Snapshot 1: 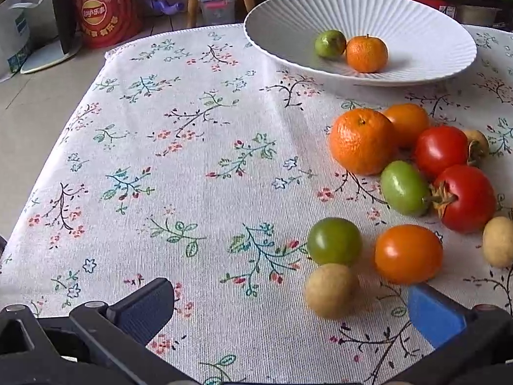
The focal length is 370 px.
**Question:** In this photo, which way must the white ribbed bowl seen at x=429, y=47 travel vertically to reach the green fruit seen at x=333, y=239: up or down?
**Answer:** down

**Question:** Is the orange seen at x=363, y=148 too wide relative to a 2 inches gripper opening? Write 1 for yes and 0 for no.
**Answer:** 0

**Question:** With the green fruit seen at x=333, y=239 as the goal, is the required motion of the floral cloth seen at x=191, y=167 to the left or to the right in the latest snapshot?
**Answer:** right

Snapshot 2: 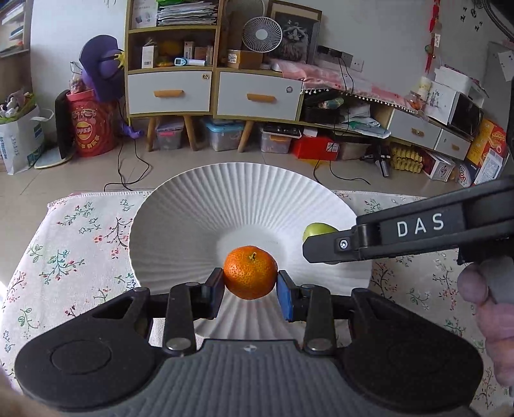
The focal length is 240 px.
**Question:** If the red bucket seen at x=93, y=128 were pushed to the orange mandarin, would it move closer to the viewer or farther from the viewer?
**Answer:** closer

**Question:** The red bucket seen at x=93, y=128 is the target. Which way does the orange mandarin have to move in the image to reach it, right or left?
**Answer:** left

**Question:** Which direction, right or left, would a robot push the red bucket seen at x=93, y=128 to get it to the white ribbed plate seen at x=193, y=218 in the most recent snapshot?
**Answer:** right

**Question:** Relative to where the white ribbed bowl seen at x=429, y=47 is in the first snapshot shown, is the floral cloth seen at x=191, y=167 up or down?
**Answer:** down

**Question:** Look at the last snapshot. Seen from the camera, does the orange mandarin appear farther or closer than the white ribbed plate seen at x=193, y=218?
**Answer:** closer

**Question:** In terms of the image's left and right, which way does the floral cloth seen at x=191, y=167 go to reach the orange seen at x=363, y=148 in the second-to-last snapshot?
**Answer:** right

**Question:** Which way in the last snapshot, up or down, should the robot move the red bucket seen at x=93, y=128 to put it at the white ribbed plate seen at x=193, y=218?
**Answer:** down

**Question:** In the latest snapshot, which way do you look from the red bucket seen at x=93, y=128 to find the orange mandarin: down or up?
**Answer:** down

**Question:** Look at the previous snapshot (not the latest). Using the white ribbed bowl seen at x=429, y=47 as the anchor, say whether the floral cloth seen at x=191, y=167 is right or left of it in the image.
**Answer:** left

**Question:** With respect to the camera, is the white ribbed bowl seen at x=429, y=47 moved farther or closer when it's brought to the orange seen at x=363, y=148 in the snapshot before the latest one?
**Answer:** closer

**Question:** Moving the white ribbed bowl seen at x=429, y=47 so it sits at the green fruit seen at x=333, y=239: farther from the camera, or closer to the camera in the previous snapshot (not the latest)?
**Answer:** closer

